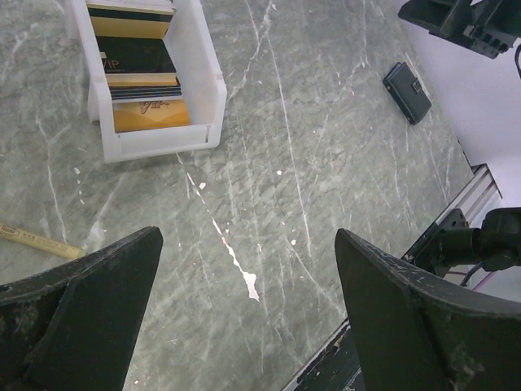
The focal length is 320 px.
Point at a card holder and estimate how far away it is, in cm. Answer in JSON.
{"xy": [402, 85], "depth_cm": 59.9}
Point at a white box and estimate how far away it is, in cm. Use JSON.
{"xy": [187, 40], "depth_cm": 34.0}
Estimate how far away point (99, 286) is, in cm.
9.5
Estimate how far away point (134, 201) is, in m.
0.331
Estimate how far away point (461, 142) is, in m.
0.739
